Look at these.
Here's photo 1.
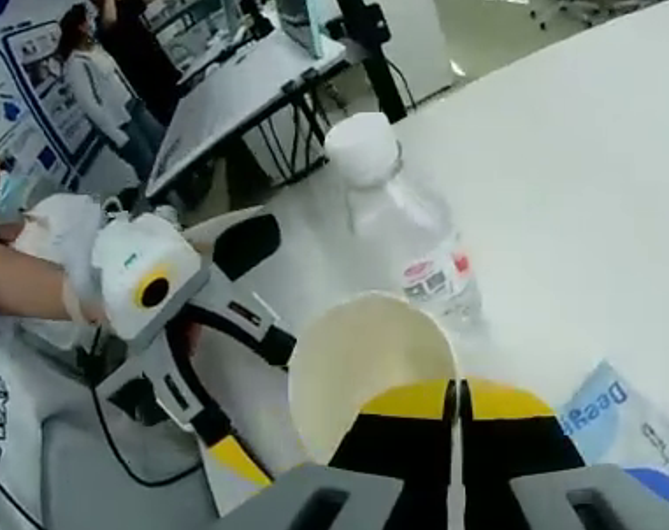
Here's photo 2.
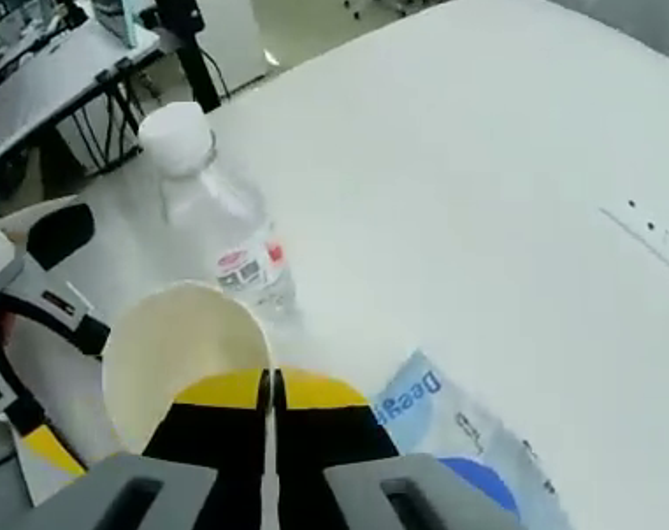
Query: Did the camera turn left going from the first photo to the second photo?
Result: no
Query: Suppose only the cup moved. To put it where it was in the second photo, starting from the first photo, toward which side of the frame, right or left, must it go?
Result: left
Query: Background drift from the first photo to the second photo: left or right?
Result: left
